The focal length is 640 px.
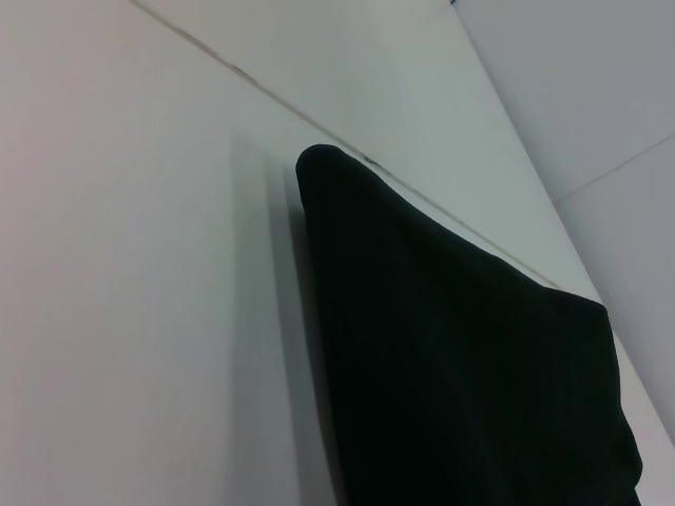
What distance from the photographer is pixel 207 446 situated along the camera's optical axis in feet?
0.574

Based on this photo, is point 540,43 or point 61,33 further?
point 540,43

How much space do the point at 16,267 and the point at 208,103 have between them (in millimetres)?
133

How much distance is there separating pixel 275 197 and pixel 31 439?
6.10 inches

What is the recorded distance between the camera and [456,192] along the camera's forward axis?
495mm

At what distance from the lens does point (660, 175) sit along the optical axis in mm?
731

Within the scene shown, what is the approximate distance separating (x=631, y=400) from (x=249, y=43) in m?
0.476

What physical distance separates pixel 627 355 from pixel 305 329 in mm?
563

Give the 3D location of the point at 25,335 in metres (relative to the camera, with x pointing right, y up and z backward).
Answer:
(-0.071, -0.018, -0.150)

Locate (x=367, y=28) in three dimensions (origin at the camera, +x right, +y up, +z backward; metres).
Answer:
(0.030, 0.187, -0.530)

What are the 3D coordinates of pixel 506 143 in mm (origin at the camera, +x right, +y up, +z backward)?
(204, 131, -747)

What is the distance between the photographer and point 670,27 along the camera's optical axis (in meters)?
0.755

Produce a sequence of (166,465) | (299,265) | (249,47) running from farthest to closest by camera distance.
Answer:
(249,47) → (299,265) → (166,465)

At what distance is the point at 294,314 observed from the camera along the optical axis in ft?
0.788

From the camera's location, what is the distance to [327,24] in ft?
1.494

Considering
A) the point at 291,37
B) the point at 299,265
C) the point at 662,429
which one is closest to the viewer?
the point at 299,265

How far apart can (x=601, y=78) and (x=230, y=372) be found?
74.6 cm

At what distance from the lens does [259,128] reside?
0.297 metres

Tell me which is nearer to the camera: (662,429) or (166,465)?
(166,465)

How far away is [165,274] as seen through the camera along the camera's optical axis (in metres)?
0.197

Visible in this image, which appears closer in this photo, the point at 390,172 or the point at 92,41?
the point at 92,41

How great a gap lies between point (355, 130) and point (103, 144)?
0.210 meters

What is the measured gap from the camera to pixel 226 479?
17.4 cm
